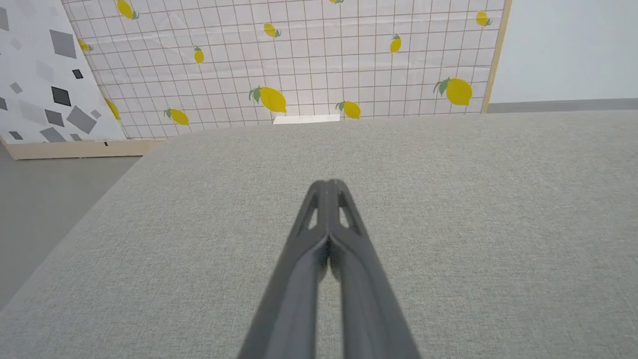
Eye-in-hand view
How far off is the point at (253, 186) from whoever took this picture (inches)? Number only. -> 13.7
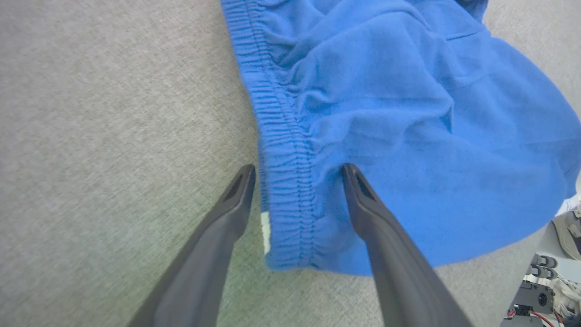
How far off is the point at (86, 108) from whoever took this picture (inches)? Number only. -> 4.3
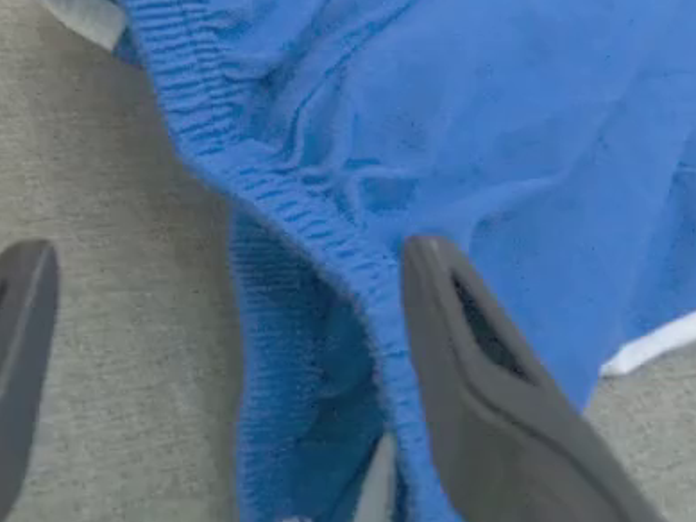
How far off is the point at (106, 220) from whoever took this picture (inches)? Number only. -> 7.6
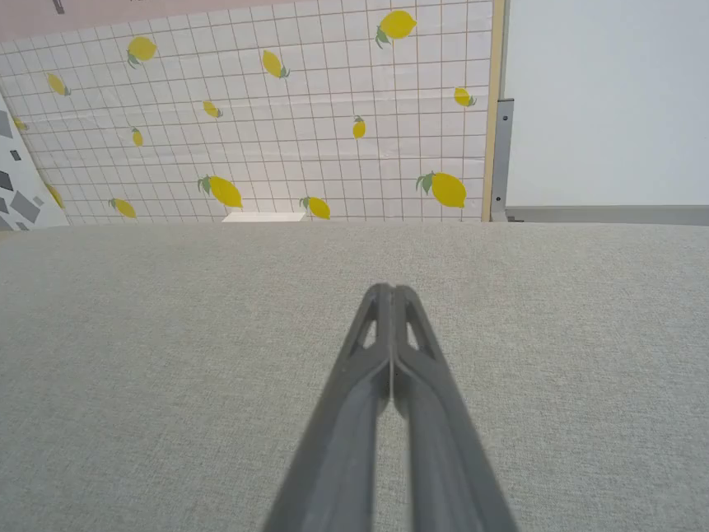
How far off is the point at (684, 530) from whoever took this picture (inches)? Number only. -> 7.2
